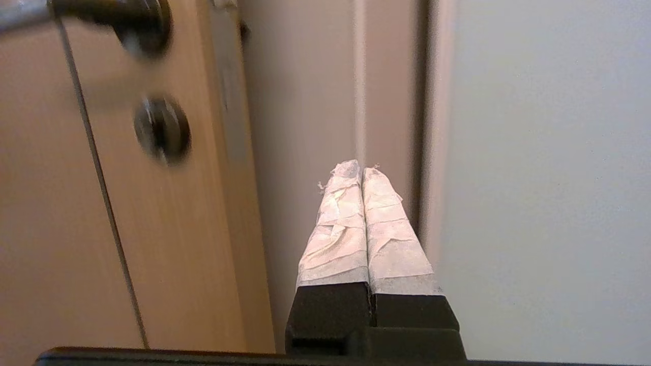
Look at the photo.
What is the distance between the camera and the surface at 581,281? Roughly 0.301 m
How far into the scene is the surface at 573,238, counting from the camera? Roughly 0.311 m
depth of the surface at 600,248 Roughly 0.306 m
